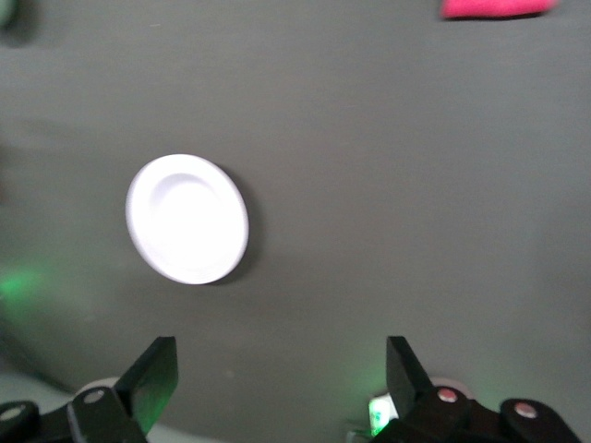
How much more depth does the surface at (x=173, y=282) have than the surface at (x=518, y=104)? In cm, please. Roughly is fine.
by 22 cm
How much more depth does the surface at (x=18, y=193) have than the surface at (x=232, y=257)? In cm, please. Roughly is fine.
by 15 cm
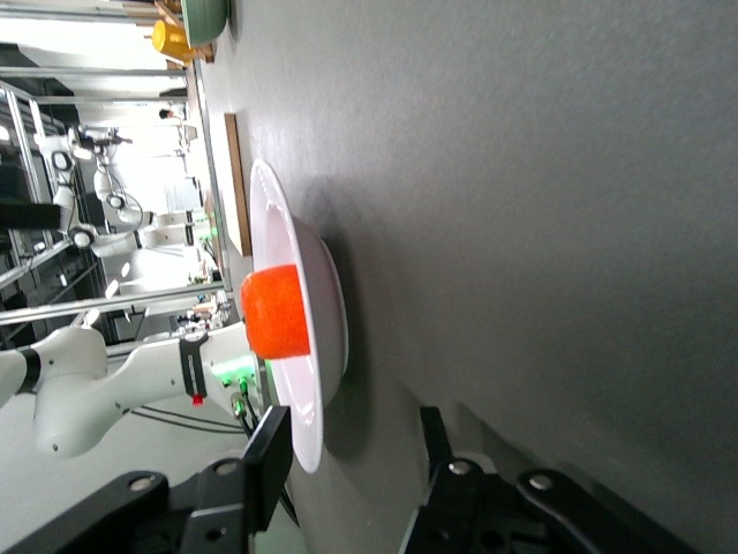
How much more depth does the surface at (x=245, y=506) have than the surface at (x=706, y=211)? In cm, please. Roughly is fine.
by 2 cm
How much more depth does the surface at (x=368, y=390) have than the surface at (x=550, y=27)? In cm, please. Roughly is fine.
by 16 cm
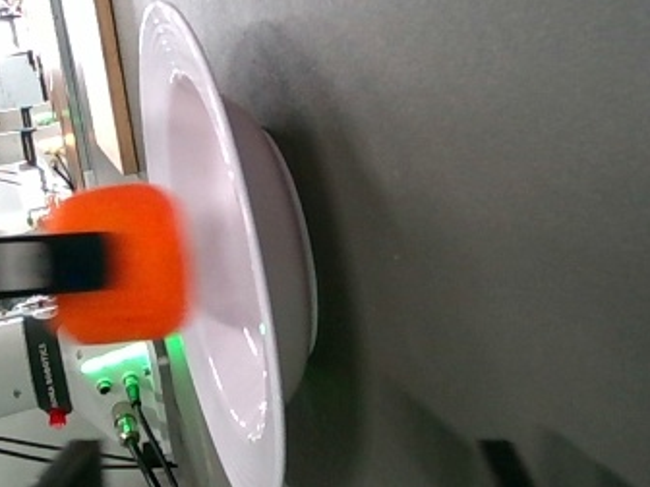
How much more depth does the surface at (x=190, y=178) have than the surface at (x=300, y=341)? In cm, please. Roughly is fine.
by 12 cm
